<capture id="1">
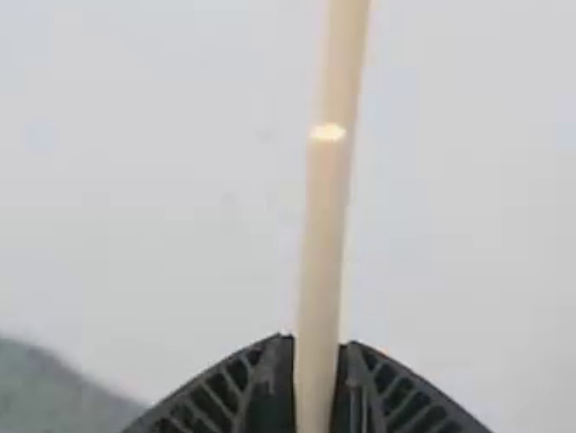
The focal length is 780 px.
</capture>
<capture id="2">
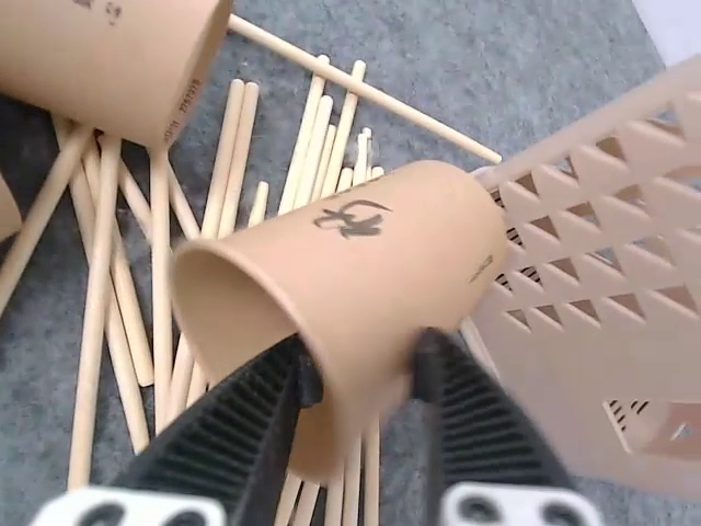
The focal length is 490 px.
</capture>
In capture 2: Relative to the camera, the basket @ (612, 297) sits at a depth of 15.8 cm.
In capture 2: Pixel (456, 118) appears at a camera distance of 24.9 cm.
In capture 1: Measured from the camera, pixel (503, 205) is 40.6 cm away.
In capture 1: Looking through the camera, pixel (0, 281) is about 57.1 cm away.
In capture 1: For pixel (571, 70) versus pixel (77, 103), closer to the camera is pixel (571, 70).
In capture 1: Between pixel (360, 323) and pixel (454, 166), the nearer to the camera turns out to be pixel (454, 166).
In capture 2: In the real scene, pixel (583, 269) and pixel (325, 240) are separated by 8.9 cm, point to point.
